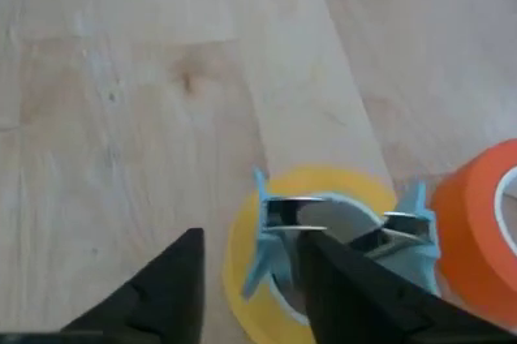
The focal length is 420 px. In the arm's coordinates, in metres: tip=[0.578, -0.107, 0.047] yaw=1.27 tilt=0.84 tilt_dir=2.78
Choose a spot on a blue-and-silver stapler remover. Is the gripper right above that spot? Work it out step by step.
Blue-and-silver stapler remover: pixel (285, 211)
Where the gripper would land: (235, 273)
Gap right in the picture: about 0.012 m
Gap up in the picture: about 0.011 m
Picture right, in the arm's axes = (cos(yaw), sin(yaw)) = (cos(1.27), sin(1.27)) = (0.296, 0.955)
Picture up, in the arm's axes = (-sin(yaw), cos(yaw)) = (-0.955, 0.296)
Move = gap right * picture right + gap up * picture up = 0.012 * (0.296, 0.955) + 0.011 * (-0.955, 0.296) = (-0.007, 0.015) m
New position = tip + move = (0.578, -0.107) + (-0.007, 0.015) = (0.571, -0.092) m
Distance to move = sqrt((-0.007)^2 + 0.015^2) = 0.017 m
Lined up (within 0.02 m)? 0.017 < 0.02, so yes
